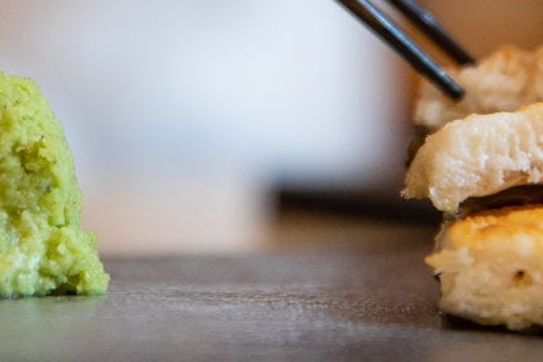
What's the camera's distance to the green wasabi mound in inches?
14.6 inches
